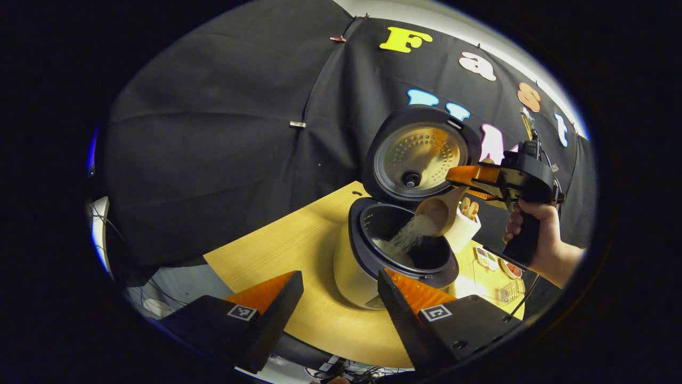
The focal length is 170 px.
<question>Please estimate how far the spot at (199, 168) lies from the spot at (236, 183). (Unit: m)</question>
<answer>Approximately 0.226 m</answer>
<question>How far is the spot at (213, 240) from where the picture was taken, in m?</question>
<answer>Approximately 0.659 m</answer>
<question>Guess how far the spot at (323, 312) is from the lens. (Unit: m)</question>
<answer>Approximately 0.240 m</answer>
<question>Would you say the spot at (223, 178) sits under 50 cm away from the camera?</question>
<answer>Nope</answer>
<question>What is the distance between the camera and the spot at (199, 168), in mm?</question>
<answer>Approximately 481 mm</answer>
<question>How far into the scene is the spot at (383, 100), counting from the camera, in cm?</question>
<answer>Approximately 76.0 cm</answer>
